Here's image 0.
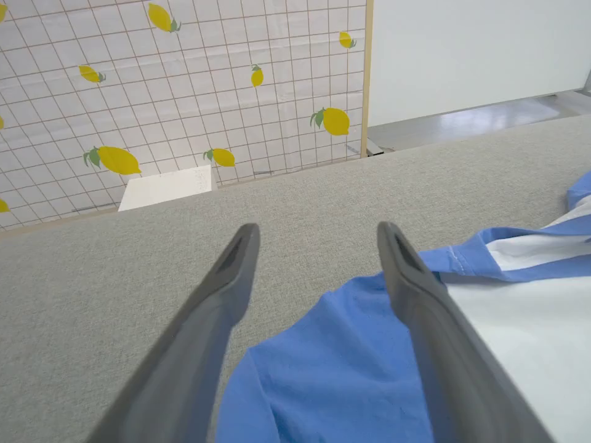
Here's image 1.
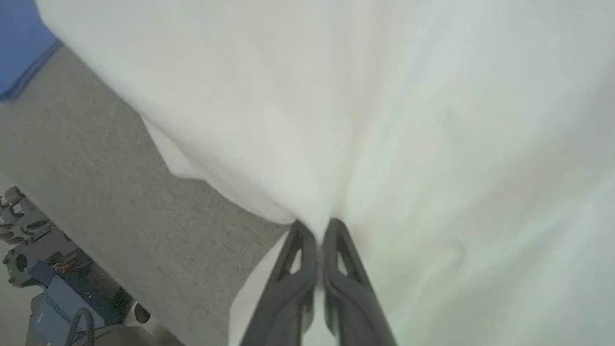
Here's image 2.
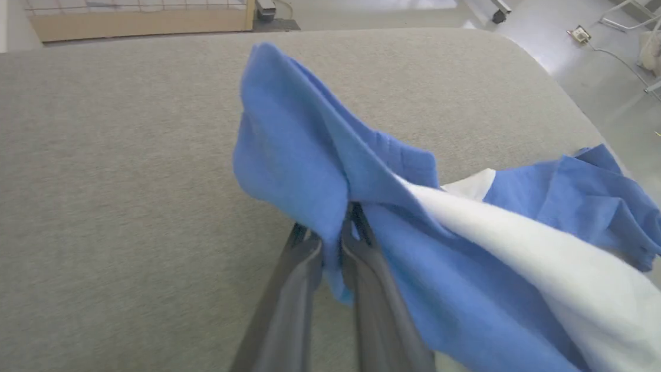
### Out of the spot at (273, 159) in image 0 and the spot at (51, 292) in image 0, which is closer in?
spot at (51, 292) in image 0

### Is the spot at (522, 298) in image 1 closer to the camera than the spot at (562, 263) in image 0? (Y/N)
Y

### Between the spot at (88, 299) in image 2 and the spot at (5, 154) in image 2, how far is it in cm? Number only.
9.6

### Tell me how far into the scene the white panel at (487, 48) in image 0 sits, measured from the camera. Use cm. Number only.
99.9

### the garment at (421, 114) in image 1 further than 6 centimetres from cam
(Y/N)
Y

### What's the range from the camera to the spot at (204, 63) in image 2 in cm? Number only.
22.1

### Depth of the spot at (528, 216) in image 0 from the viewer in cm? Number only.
25.9

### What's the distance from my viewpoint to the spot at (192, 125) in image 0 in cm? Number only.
75.6

